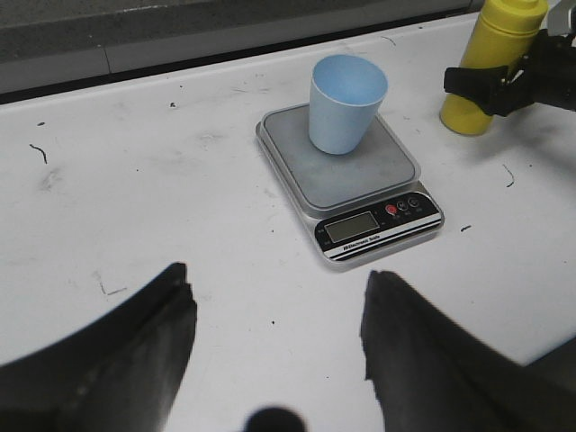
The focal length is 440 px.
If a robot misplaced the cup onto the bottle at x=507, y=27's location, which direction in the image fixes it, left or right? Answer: left
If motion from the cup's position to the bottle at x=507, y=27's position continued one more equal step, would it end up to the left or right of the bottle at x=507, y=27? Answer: right
